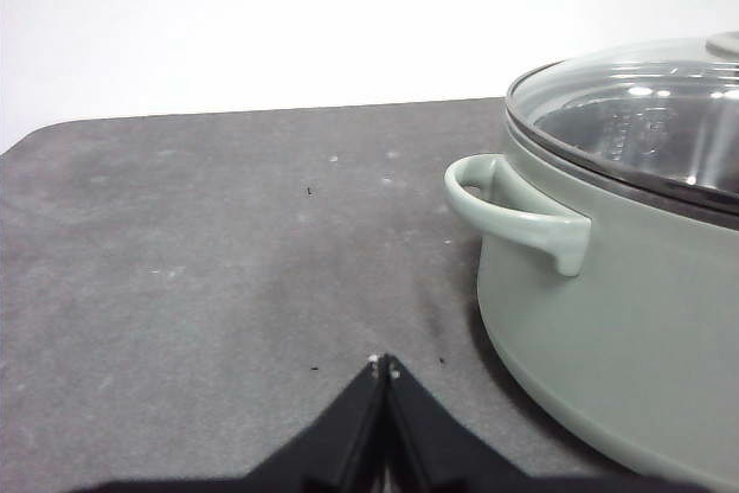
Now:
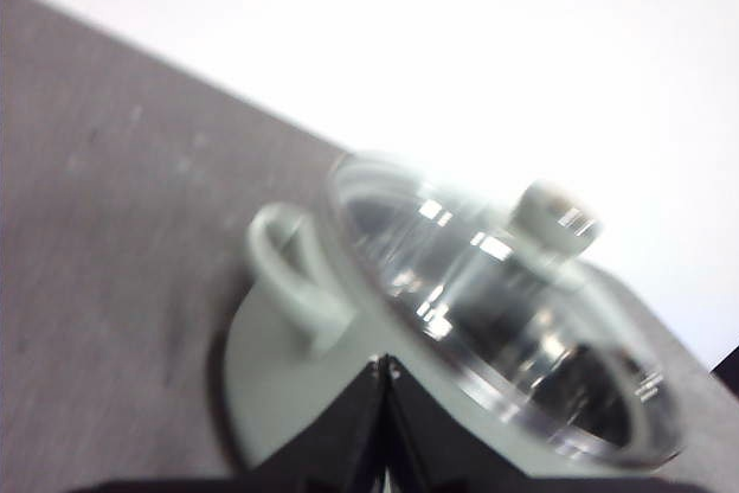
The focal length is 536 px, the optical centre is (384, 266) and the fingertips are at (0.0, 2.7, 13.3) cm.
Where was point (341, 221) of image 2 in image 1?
[537, 136]
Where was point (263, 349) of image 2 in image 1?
[513, 296]
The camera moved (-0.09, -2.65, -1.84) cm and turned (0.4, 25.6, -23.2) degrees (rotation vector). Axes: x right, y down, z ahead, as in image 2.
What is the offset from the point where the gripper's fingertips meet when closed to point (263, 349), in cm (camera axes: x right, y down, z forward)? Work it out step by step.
Same point in image 1: (513, 296)
Lens distortion: small
With the camera's turn undone = (513, 296) rotated by (-0.4, -25.6, 23.2) degrees = (253, 299)
Parallax in y = 299 − 349 = -50 px
Pixels from centre = 299 − 266 = 33 px
Depth = (focal length × move down − pixels from centre × move ahead) / parallax = (536 × (-2.65) − 33 × (-1.84)) / (-50) = (-1420.4 − (-60.72)) / (-50) = -1359.68 / (-50) = 27.2 cm
Right of the camera = (x − centre x) × depth / focal length = (263 − 384) × 27.2 / 536 = -6.1 cm
Down from the camera = (y − centre y) × depth / focal length = (349 − 266) × 27.2 / 536 = 4.2 cm
From the fingertips = (right, down, depth) − fingertips = (-6.1, 4.2, 27.2) − (0.0, 2.7, 13.3) = (-6.1, 1.5, 13.9) cm
Between the fingers? no
